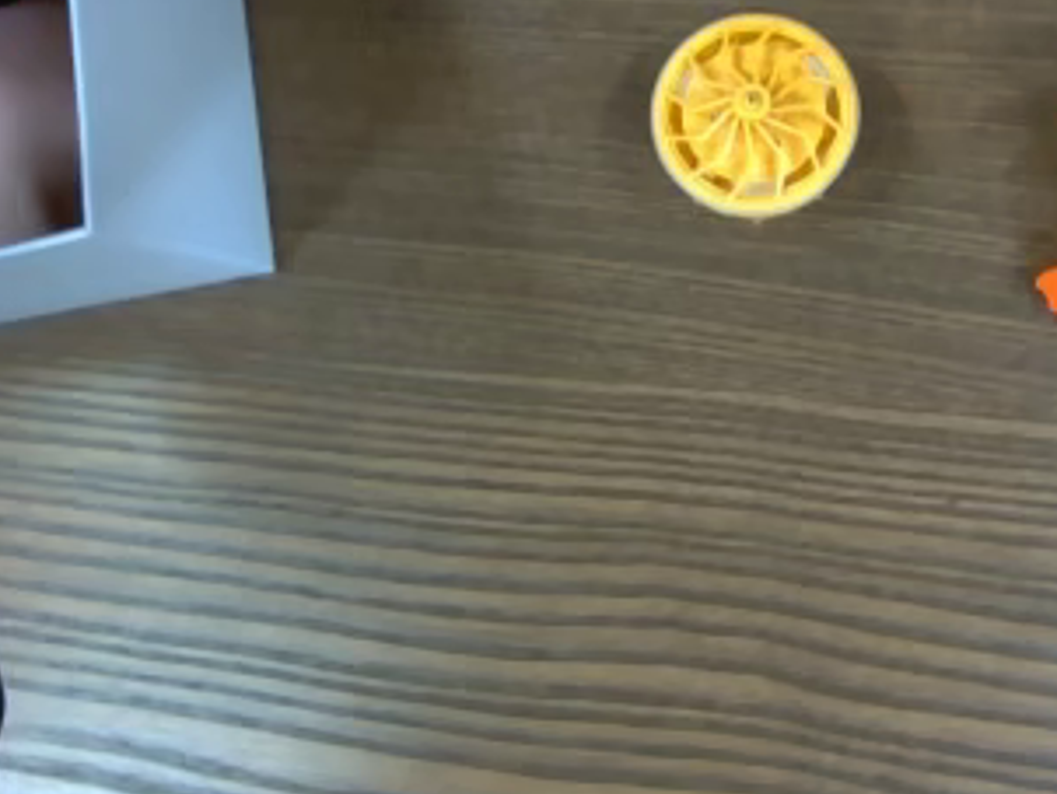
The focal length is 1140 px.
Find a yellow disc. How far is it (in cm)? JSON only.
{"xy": [754, 113], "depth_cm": 28.4}
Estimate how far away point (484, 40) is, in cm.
32.6
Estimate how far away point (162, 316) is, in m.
0.334
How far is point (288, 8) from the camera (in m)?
0.338
